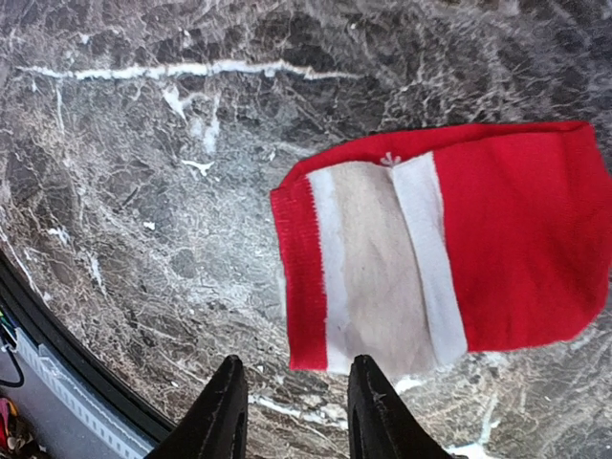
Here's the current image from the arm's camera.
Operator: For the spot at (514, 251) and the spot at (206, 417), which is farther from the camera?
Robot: spot at (514, 251)
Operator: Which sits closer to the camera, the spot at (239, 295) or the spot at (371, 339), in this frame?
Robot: spot at (371, 339)
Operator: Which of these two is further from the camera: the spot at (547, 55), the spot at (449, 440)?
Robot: spot at (449, 440)
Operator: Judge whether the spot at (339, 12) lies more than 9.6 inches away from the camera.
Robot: No
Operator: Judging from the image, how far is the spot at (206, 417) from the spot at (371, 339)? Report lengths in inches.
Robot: 2.6
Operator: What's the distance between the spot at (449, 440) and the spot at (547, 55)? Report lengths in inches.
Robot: 7.4
